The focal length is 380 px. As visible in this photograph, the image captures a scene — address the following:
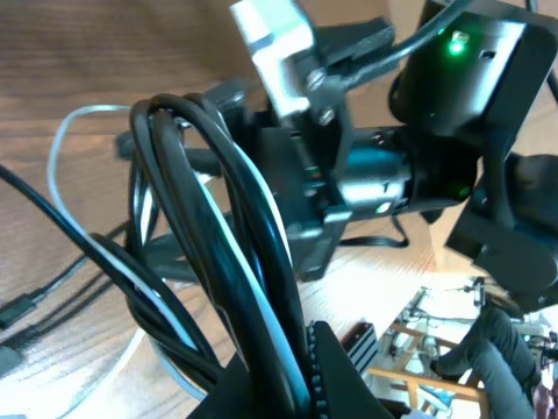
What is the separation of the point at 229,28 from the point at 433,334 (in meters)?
2.420

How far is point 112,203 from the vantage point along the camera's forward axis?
14.17 inches

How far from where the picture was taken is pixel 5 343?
0.296 m

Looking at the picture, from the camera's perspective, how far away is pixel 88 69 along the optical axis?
0.349 m

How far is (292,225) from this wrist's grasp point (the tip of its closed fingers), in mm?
79

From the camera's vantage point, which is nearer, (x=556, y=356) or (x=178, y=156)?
(x=178, y=156)

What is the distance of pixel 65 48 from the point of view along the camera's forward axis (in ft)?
1.103

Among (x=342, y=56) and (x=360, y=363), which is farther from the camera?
(x=360, y=363)

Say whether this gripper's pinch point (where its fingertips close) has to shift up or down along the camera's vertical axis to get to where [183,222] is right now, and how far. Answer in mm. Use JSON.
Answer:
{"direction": "up", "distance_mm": 31}

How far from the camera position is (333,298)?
2.004 ft

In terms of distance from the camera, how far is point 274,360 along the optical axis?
0.064 metres

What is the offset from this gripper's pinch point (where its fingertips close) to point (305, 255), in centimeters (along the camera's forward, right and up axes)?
(9.1, 1.0, 1.1)

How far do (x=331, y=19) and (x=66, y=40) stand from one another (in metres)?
0.445

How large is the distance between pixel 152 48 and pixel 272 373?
0.408 metres

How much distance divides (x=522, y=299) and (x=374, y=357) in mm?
505

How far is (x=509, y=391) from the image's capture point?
1606 millimetres

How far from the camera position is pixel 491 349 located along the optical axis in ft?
5.469

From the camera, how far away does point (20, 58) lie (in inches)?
12.24

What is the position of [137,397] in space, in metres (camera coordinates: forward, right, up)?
(0.370, -0.137, -0.183)

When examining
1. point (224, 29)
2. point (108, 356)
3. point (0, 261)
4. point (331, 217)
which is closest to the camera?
point (331, 217)

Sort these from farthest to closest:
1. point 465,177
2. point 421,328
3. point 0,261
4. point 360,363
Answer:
point 421,328
point 360,363
point 0,261
point 465,177

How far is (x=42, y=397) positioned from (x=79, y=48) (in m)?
0.300

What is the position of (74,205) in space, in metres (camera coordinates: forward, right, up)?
(0.336, -0.179, 0.004)

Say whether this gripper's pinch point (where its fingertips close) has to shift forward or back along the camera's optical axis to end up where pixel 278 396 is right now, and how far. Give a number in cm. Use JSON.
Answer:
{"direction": "back", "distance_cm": 3.3}

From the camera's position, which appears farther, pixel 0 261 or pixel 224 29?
pixel 224 29

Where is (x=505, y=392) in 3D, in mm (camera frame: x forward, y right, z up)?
(1605, 994, -805)

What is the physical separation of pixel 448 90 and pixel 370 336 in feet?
1.839
